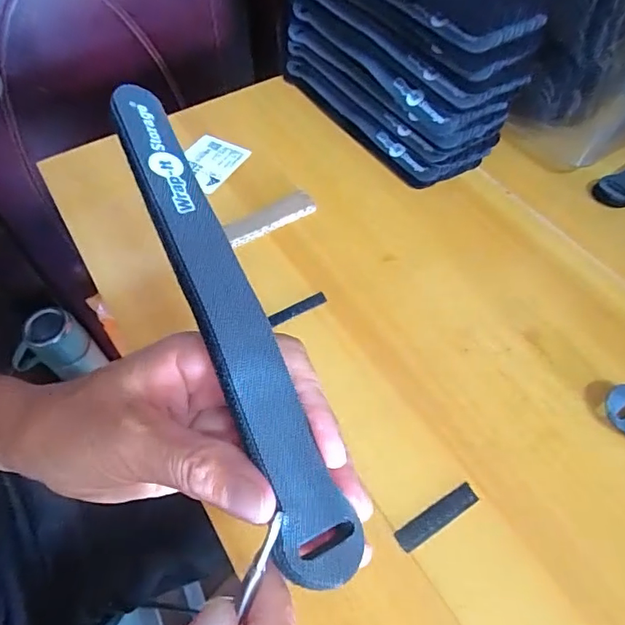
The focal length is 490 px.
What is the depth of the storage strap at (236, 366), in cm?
17.2
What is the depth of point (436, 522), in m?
0.24
